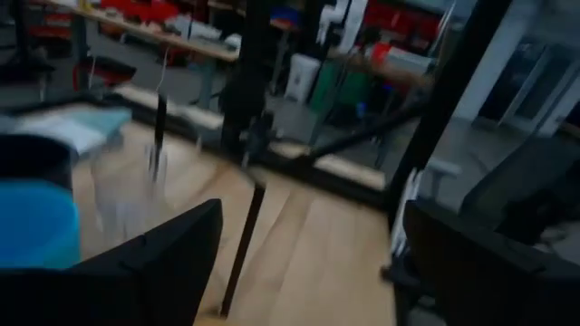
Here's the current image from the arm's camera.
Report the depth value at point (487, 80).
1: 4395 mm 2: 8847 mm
1
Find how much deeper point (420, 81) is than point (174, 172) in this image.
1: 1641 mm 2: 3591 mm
1
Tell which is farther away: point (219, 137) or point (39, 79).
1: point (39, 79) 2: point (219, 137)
1
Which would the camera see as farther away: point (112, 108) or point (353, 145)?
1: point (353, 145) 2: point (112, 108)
2
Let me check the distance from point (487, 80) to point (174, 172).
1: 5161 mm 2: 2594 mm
1
